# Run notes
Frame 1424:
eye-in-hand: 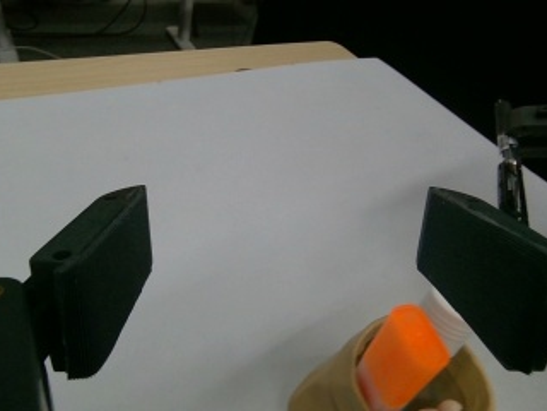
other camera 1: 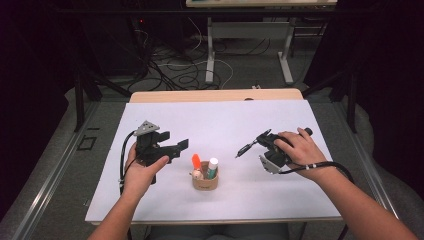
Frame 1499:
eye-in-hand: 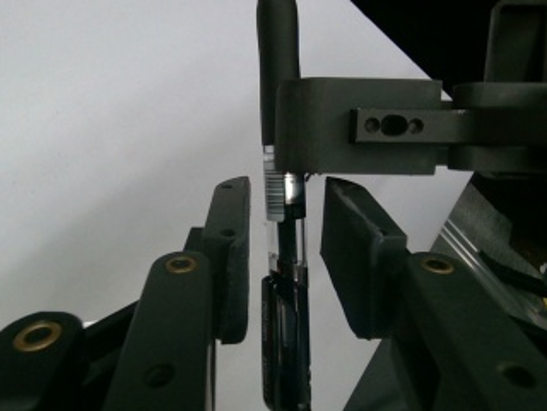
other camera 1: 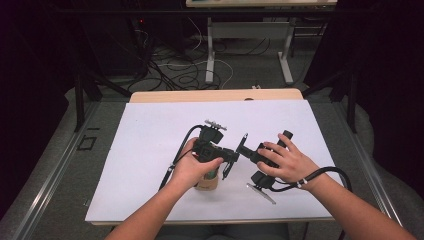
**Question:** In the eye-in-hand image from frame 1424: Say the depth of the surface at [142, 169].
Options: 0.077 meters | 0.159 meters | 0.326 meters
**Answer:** 0.326 meters

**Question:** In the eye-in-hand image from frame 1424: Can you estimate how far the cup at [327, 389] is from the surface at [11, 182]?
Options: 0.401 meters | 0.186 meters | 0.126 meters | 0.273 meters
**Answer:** 0.273 meters

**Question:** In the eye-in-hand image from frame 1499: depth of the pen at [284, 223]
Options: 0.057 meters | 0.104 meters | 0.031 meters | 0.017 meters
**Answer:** 0.104 meters

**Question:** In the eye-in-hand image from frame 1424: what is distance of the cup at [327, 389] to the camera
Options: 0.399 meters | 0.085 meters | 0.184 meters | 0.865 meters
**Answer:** 0.184 meters

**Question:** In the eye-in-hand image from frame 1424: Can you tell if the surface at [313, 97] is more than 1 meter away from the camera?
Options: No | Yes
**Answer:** No

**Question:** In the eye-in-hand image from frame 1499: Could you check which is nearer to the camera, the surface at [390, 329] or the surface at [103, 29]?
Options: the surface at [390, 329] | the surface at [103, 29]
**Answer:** the surface at [390, 329]

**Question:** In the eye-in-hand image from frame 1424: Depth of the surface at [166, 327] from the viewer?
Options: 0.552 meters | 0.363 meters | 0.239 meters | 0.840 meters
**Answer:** 0.239 meters

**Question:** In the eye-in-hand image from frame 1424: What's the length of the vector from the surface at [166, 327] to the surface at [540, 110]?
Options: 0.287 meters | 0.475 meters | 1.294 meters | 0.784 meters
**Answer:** 0.287 meters

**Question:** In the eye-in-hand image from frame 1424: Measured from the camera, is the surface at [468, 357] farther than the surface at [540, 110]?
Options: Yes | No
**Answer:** No

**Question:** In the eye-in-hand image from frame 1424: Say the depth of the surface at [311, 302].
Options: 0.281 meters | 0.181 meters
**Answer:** 0.281 meters

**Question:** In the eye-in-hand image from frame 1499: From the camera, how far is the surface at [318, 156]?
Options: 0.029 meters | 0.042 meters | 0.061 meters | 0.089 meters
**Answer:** 0.089 meters

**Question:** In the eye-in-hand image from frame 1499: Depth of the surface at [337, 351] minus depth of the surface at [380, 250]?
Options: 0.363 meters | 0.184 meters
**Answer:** 0.184 meters

